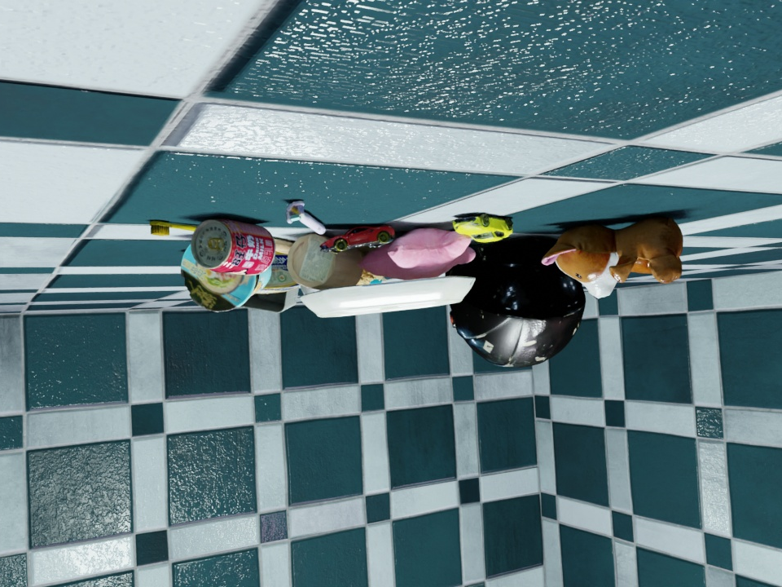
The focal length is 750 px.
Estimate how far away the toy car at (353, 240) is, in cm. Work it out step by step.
Edges: (321, 244), (394, 234)
Actual size ≈ 10.3 cm
Apparent size = √((394 − 321)² + (244 − 234)²) = 74 px
Distance from the camera = focal length × actual size / apparent size = 750 × 10.3 / 74 = 104.4 cm
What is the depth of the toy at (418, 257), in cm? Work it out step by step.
Edges: (361, 262), (474, 251)
Actual size ≈ 16.8 cm
Apparent size = √((474 − 361)² + (262 − 251)²) = 114 px
Distance from the camera = focal length × actual size / apparent size = 750 × 16.8 / 114 = 110.5 cm
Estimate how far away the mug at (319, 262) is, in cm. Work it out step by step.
Edges: (287, 256), (364, 256)
Actual size ≈ 11.5 cm
Apparent size = 364 − 287 = 77 px
Distance from the camera = focal length × actual size / apparent size = 750 × 11.5 / 77 = 112.0 cm
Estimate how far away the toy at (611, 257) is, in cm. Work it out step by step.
Edges: (541, 261), (683, 246)
Actual size ≈ 21.5 cm
Apparent size = √((683 − 541)² + (261 − 246)²) = 143 px
Distance from the camera = focal length × actual size / apparent size = 750 × 21.5 / 143 = 112.8 cm
